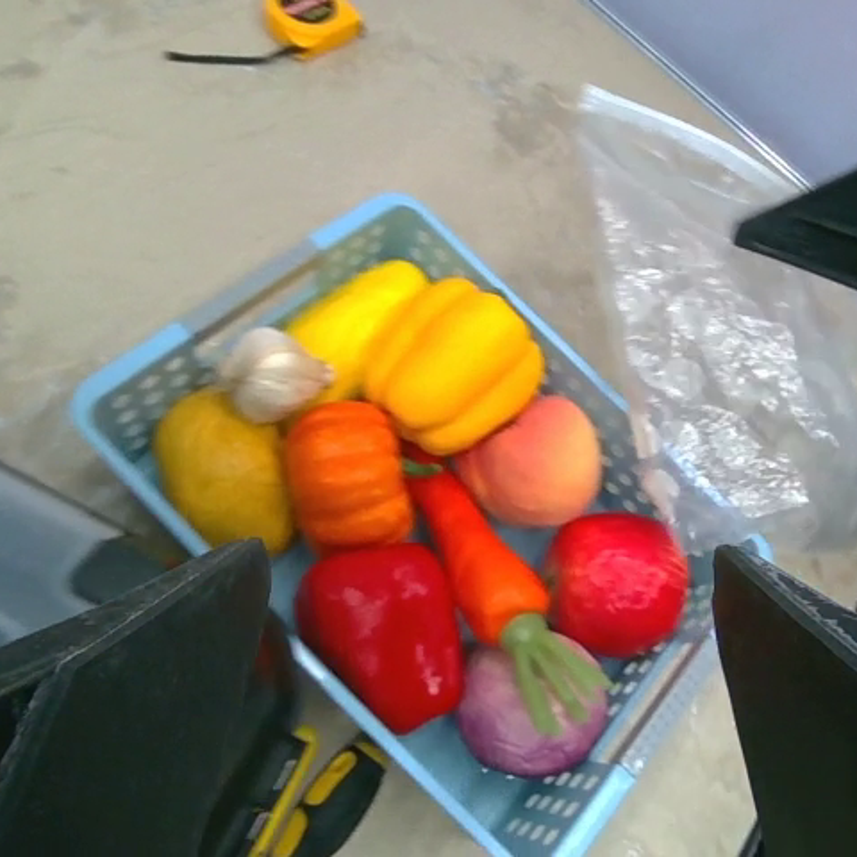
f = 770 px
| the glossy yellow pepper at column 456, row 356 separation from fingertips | 24.1 cm |
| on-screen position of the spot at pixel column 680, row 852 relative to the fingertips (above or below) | Below |
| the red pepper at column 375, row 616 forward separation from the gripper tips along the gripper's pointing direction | 9.1 cm |
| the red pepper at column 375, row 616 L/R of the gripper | Left |
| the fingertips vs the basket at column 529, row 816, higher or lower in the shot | Higher |
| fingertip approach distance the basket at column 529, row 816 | 2.7 cm |
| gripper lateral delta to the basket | Right 0.9 cm |
